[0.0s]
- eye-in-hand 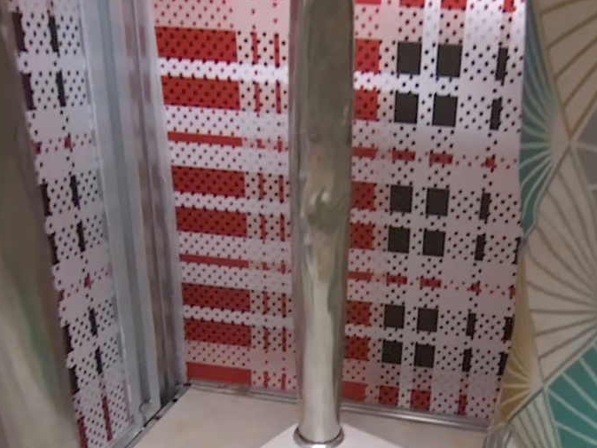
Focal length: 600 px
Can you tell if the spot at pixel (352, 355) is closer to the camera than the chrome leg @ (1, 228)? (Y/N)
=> N
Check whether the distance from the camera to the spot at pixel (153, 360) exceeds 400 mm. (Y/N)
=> Y
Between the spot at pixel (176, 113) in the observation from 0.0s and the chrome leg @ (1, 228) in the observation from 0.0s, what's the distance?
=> Approx. 363 mm
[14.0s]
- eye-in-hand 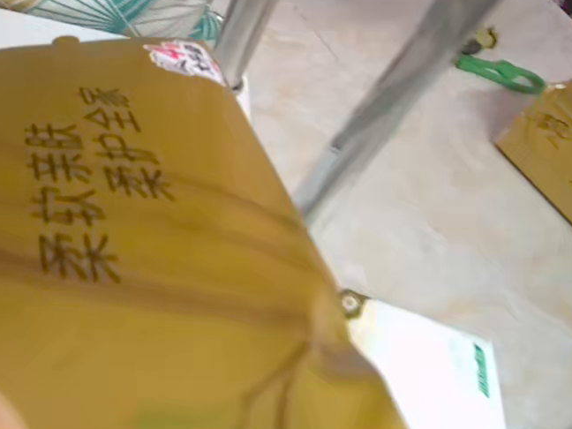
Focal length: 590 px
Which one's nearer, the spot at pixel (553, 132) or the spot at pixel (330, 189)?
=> The spot at pixel (330, 189)
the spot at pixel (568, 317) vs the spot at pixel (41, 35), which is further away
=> The spot at pixel (568, 317)
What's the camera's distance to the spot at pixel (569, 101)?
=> Approx. 532 mm
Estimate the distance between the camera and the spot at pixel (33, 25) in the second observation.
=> Approx. 354 mm
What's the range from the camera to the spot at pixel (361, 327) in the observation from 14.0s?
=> Approx. 352 mm
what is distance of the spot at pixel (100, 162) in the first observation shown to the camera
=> Approx. 517 mm
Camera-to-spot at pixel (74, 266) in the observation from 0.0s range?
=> Approx. 498 mm
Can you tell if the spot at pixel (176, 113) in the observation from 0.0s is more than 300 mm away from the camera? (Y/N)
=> Y
